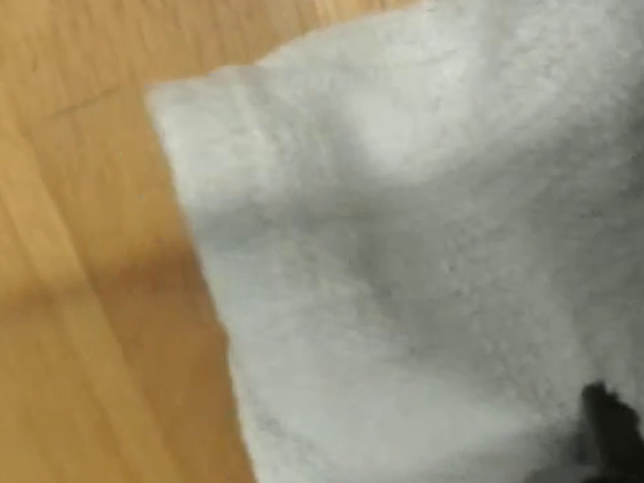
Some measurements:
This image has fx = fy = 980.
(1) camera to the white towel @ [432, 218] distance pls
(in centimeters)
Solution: 17.8cm
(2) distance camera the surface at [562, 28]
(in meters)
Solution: 0.168m
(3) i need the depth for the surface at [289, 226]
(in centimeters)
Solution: 18.9cm
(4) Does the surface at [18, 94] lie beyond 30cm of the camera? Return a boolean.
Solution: False
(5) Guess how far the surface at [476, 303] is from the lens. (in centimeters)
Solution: 17.4cm
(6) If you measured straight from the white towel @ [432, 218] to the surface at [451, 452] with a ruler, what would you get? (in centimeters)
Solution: 4.3cm
